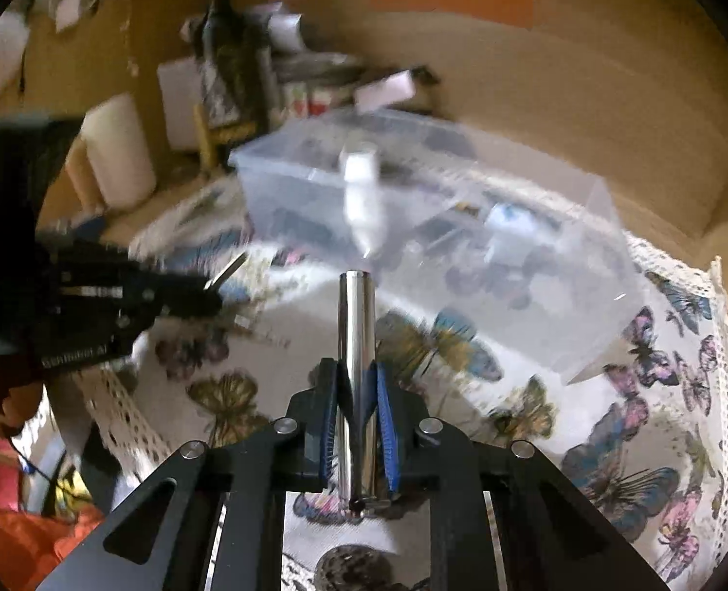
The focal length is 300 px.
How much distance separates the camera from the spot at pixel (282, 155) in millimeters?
219
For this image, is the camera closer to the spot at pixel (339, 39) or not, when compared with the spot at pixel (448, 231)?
no
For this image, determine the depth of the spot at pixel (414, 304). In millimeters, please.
187
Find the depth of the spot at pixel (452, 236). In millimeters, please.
136
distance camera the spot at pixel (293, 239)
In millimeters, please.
208
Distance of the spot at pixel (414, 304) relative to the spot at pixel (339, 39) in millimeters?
397
